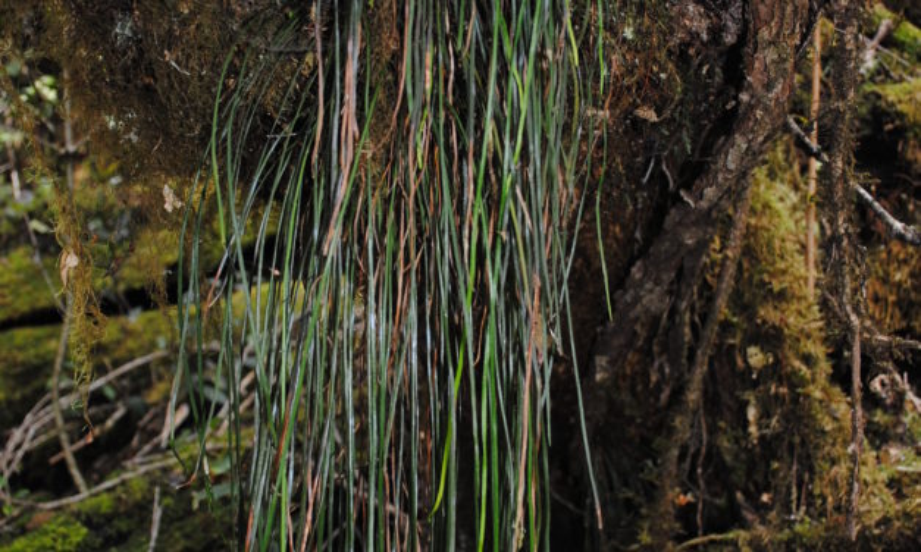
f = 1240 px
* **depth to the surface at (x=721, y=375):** 4.0 feet
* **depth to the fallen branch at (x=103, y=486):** 4.9 feet
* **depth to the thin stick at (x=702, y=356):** 3.8 feet
